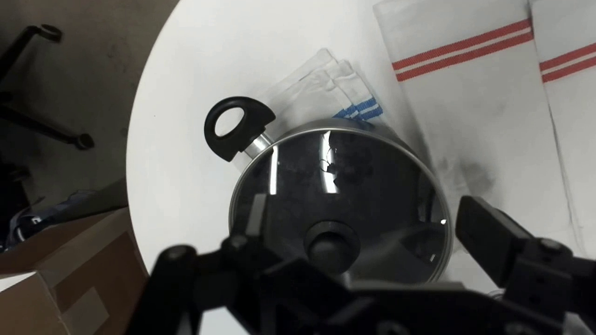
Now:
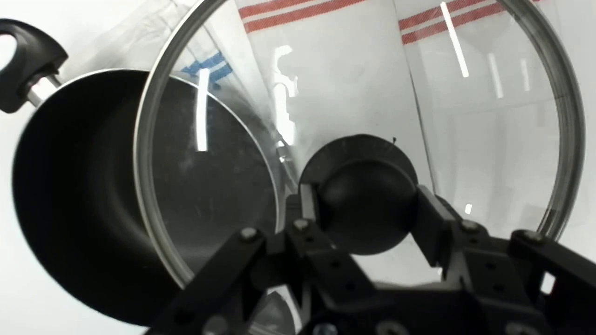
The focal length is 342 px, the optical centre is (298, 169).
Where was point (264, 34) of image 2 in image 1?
[414, 81]
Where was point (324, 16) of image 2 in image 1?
[469, 62]
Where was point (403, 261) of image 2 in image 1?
hidden
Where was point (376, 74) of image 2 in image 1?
[516, 109]
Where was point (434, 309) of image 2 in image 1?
on the gripper
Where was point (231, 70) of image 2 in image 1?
[382, 111]
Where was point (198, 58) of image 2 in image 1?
[354, 102]
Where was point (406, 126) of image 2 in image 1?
[542, 153]
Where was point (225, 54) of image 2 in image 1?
[377, 98]
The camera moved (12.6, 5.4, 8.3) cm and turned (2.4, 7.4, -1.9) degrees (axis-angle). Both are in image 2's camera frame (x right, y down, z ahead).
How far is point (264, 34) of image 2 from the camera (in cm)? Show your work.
In image 1: (414, 81)
Lens distortion: small
Without the rotation = (414, 81) rotated by (-2.4, -7.4, 1.9) degrees = (368, 102)
Shift in x = 368 − 264 = 104 px
Pixels from centre = 368 − 298 = 70 px
Depth = (focal length × move right − pixels from centre × move ahead) ÷ shift = (342 × 12.6 − 70 × 8.3) ÷ 104 = (4309.2 − 581) ÷ 104 = 3728.2 ÷ 104 = 35.8 cm
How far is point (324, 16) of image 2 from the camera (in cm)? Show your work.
In image 1: (469, 62)
Lens distortion: small
Without the rotation = (469, 62) rotated by (-2.4, -7.4, 1.9) degrees = (418, 87)
Shift in x = 418 − 324 = 94 px
Pixels from centre = 418 − 298 = 120 px
Depth = (focal length × move right − pixels from centre × move ahead) ÷ shift = (342 × 12.6 − 120 × 8.3) ÷ 94 = (4309.2 − 996) ÷ 94 = 3313.2 ÷ 94 = 35.2 cm
